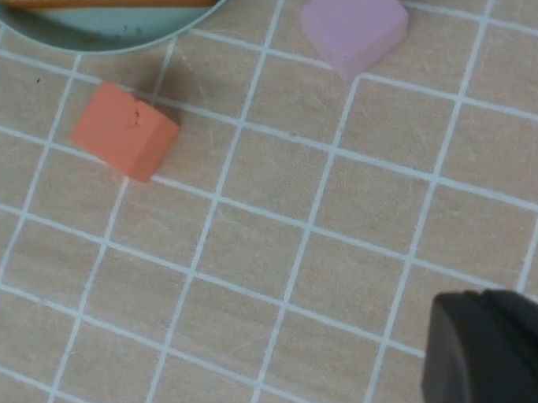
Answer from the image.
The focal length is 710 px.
> Moving the lilac block at 354,19 horizontally to reach the plate at 88,31: right or left?
left
> Moving the orange block at 124,131 toward the lilac block at 354,19: is that a move to the left or to the right in this view?
right
> If the lilac block at 354,19 were slid to the orange block at 124,131, which way would it move in the image, down or up?
down
> To bring the plate at 88,31 over to the orange block at 124,131, does the robot need to move it down or up in the image?
down
> In this gripper camera view, is the orange block at 124,131 too wide to fit between fingers that open to 0.82 in? Answer yes or no.
yes
